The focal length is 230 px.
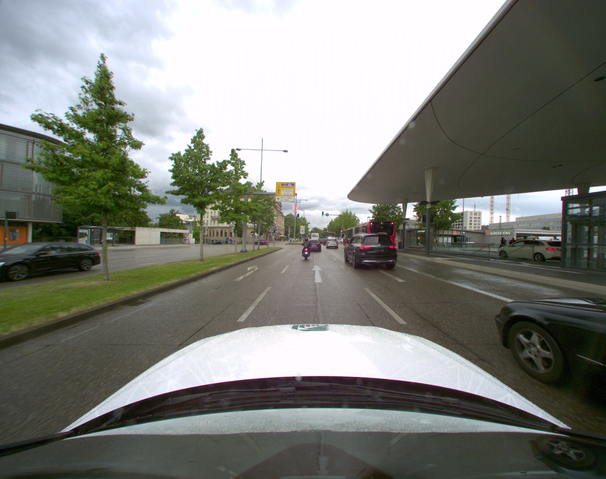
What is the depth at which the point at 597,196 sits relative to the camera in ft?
30.0

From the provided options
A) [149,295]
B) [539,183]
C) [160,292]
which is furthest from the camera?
[539,183]

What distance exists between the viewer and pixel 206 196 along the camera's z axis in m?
14.0

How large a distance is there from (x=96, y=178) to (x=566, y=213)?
18349mm

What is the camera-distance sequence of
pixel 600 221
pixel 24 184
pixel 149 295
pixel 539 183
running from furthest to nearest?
pixel 24 184 → pixel 539 183 → pixel 600 221 → pixel 149 295

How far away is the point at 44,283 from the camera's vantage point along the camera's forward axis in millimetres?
8655

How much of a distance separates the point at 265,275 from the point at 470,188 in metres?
25.5

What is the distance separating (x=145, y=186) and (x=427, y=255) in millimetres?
17171

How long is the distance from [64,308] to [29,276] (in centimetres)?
763

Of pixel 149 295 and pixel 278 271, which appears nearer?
pixel 149 295

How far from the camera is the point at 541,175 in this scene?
19.5m

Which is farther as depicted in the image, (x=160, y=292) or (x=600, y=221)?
(x=600, y=221)

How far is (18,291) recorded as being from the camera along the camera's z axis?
21.2ft

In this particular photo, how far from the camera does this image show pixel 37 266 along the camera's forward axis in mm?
9424

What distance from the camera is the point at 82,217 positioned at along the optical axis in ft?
134

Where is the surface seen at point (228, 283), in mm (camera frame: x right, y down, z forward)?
(-2733, 1546, 7838)

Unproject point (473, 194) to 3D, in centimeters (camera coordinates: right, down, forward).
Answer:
(2024, -522, 2762)

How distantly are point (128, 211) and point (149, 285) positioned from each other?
3091mm

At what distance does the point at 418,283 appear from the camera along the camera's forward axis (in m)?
7.71

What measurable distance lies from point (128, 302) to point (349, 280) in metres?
6.46

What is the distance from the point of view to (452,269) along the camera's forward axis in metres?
10.7

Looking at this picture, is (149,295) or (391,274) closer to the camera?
(149,295)

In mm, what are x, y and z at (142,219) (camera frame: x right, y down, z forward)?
(-5886, -659, 8072)
